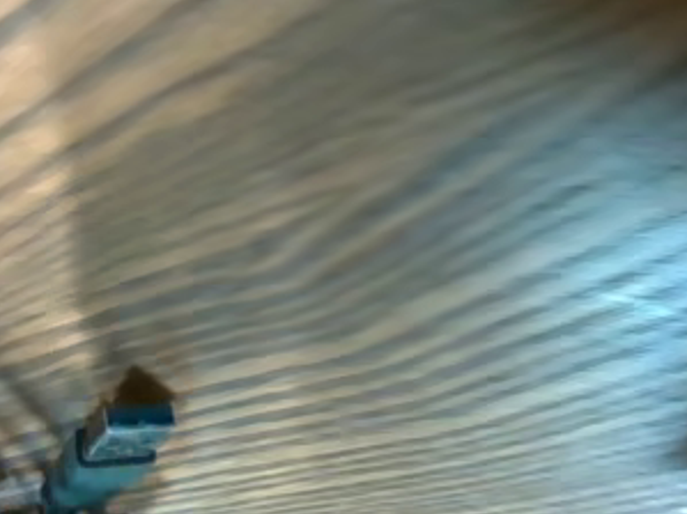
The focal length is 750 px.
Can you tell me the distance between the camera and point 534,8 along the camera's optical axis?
7.2 cm

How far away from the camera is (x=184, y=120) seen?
92 mm

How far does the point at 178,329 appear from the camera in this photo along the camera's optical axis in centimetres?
11.8

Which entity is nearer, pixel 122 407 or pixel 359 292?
pixel 359 292

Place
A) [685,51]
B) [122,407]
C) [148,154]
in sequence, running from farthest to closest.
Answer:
[122,407]
[148,154]
[685,51]

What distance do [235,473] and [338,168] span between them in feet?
0.245

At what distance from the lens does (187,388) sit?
128 millimetres

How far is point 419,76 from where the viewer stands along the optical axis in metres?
0.080

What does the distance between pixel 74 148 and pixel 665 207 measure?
0.074m

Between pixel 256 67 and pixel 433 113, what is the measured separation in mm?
21

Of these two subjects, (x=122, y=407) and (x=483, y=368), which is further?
(x=122, y=407)

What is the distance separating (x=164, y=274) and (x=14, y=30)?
0.039 metres

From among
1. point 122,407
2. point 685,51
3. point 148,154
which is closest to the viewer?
point 685,51

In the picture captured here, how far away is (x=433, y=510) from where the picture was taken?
5.10 inches

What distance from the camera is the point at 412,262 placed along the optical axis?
9.6cm

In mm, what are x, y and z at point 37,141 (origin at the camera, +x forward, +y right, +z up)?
(101, -42, 16)

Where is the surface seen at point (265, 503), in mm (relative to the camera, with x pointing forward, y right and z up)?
(145, -15, -48)

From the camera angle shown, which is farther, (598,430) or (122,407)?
(122,407)

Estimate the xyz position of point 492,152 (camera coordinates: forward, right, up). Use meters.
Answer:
(0.083, 0.017, 0.012)

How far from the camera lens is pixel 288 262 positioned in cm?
10.2

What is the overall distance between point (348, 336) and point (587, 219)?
39 mm

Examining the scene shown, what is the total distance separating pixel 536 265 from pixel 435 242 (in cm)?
1.2

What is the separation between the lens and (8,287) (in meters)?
0.125
